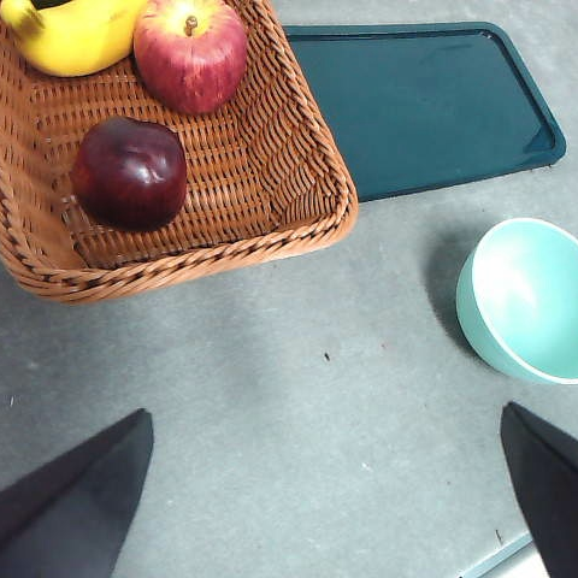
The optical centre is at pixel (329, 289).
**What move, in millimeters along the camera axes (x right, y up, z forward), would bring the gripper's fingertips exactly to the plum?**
-106, 91, 165

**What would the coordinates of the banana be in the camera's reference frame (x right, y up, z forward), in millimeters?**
-147, 146, 315

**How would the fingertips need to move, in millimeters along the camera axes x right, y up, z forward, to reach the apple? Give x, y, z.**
-83, 170, 202

